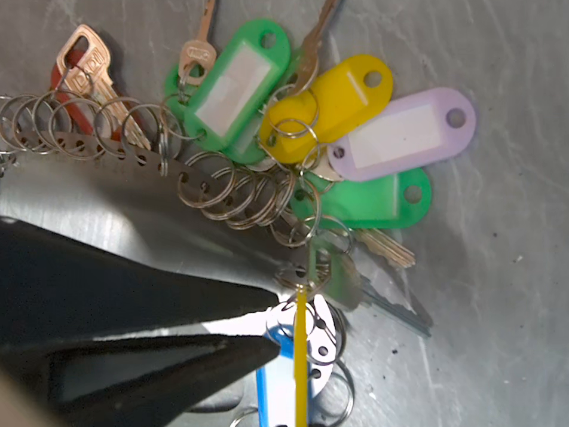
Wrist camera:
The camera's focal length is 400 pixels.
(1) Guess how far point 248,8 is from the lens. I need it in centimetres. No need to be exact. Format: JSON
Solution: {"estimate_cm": 15}
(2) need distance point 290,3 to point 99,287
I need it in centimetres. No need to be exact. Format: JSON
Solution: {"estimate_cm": 11}
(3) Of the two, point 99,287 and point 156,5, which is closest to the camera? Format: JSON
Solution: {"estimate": "point 99,287"}
